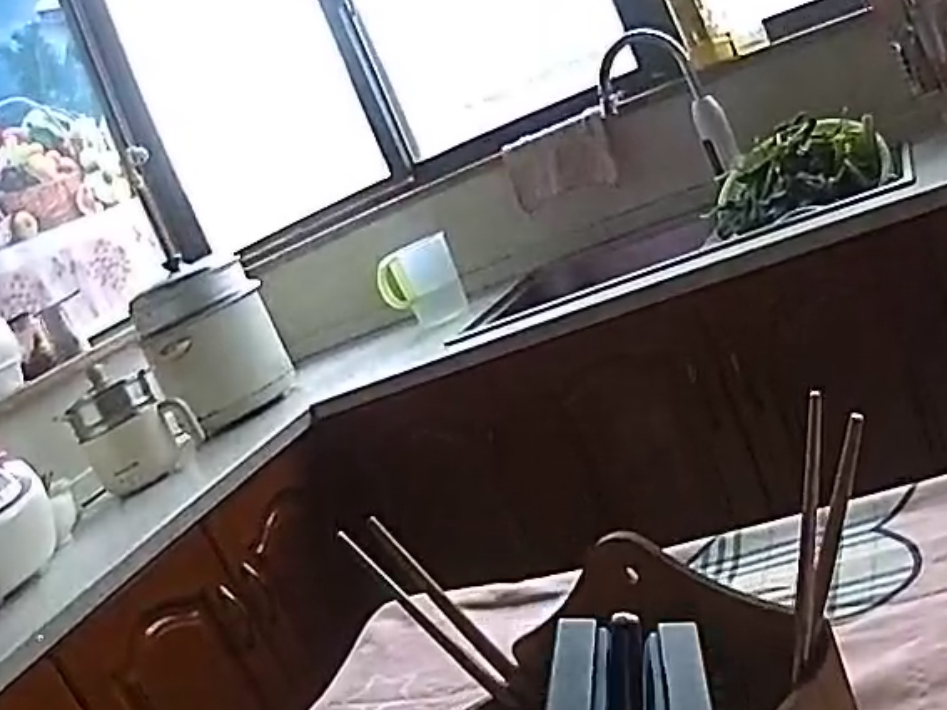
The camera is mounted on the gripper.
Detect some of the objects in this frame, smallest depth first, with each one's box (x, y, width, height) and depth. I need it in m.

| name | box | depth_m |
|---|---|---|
| green leafy vegetable | [713, 115, 177, 124] | 1.626 |
| white rice cooker | [130, 256, 164, 175] | 1.818 |

